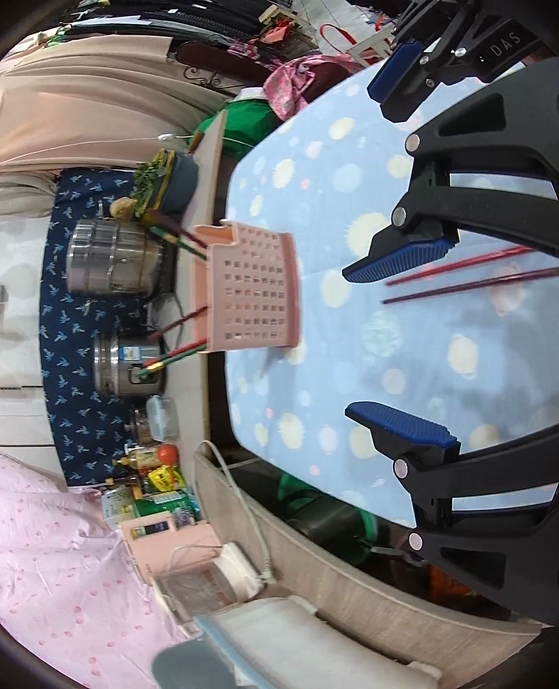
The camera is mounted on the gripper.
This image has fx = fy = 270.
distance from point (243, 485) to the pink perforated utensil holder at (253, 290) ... 564 millimeters
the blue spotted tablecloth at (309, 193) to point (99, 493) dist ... 1388 millimeters
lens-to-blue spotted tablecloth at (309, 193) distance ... 367 millimeters
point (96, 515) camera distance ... 726 millimeters
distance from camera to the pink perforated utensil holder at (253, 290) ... 352 millimeters
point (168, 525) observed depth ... 542 millimeters
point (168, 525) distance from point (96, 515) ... 549 millimeters
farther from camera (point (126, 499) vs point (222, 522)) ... Point (126, 499)
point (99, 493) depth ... 874 millimeters
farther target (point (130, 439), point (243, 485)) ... Point (130, 439)
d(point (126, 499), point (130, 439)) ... 297 millimeters
